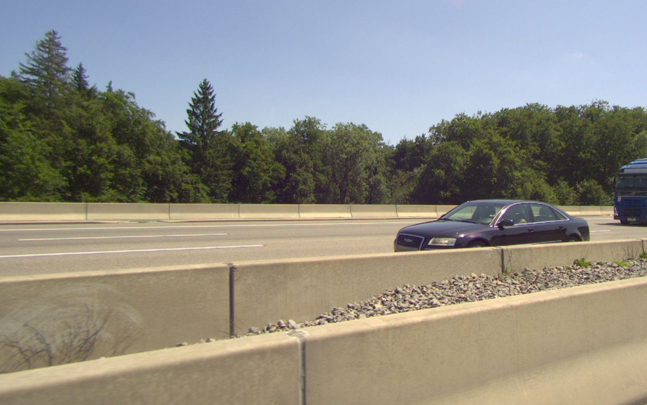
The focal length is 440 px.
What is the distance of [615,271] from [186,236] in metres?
11.4

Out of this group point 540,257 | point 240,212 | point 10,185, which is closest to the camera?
point 540,257

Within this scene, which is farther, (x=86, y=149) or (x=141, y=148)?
(x=141, y=148)

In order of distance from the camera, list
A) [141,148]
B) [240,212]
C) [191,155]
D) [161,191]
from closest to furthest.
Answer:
[240,212] < [141,148] < [161,191] < [191,155]

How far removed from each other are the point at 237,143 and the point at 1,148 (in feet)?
108

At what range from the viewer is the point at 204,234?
1417cm

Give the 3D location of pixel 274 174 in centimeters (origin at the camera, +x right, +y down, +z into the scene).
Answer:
(-879, -484, 7907)

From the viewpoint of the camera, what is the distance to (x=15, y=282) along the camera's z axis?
696 centimetres

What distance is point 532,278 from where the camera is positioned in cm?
502

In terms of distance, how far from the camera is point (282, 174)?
3102 inches

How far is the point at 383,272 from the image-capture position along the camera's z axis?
4682 millimetres

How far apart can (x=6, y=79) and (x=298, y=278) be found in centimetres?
6191

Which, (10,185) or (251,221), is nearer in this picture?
(251,221)

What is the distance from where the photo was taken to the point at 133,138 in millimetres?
53104

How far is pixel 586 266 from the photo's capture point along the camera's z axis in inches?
228

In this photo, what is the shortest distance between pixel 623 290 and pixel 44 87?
61.4m

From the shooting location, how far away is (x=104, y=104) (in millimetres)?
56684

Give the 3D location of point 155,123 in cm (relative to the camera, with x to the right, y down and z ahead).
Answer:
(-2120, -958, 5658)

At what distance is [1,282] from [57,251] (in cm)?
349

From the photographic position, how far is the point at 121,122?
2087 inches

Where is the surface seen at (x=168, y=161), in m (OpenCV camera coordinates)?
(-22.38, -5.72, 64.91)

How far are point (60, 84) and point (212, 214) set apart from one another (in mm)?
42838

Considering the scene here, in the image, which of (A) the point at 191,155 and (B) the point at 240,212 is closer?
(B) the point at 240,212
